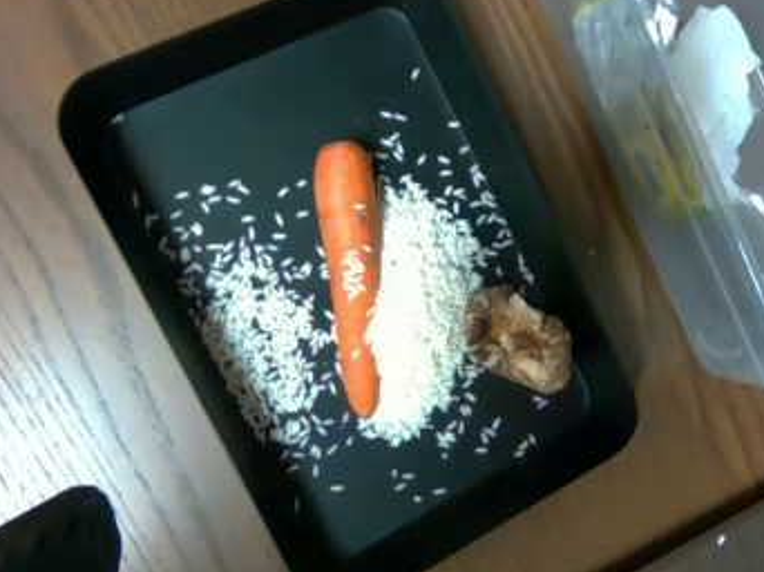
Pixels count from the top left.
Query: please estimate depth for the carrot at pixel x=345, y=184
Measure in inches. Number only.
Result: 13.9
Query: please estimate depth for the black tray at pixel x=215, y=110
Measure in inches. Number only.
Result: 14.3
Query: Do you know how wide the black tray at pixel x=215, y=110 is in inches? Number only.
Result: 7.8
